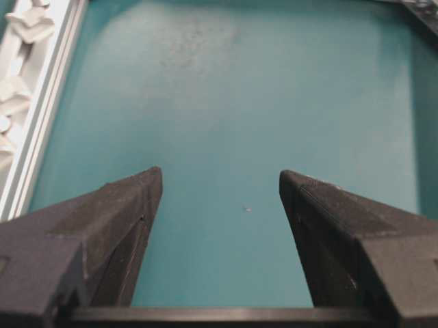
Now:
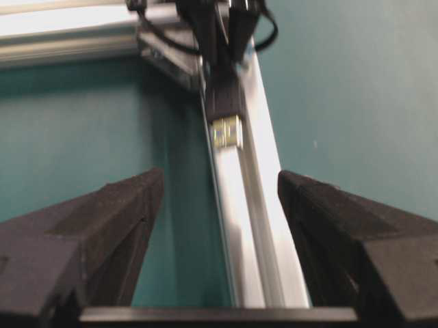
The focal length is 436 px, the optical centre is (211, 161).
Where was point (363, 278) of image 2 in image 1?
on the gripper
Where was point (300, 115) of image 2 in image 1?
out of view
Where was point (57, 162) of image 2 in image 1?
[327, 66]
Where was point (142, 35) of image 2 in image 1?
out of view
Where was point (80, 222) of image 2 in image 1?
on the gripper
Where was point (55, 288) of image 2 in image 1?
on the gripper
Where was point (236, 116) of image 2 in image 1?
out of view
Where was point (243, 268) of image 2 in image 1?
out of view
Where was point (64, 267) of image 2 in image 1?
on the gripper
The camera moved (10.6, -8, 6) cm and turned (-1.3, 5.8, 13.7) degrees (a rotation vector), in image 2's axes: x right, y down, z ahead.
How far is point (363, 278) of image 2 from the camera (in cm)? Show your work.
In image 1: it moves with the camera, so can't triangulate
Estimated depth ≈ 9.1 cm
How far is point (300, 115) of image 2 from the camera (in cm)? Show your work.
In image 1: out of view, so can't triangulate
Estimated depth ≈ 23.7 cm
